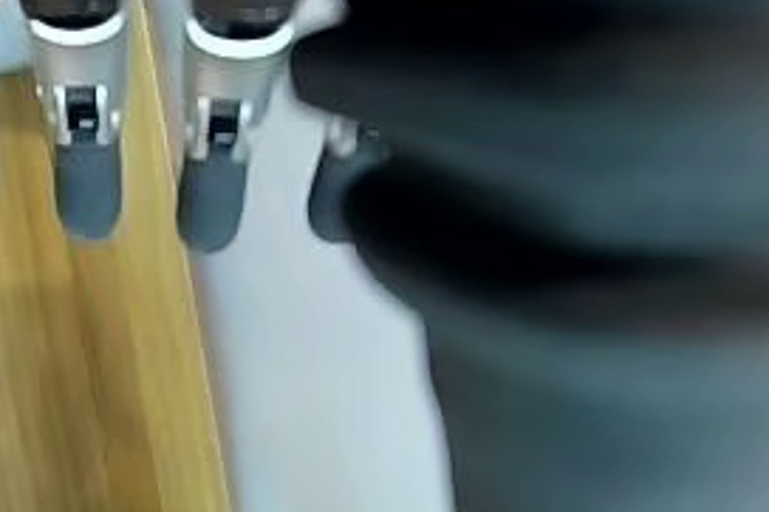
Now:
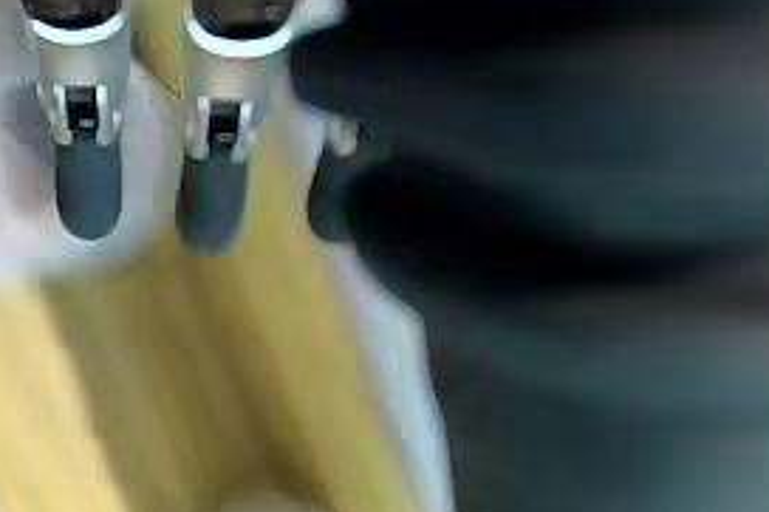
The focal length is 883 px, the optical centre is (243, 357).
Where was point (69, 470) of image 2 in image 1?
out of view
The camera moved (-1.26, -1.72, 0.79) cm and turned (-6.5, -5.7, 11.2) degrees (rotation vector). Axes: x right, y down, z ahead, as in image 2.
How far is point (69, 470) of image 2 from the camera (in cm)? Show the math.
Same point in image 1: out of view, so can't triangulate
Depth by eye ≈ 40.4 cm
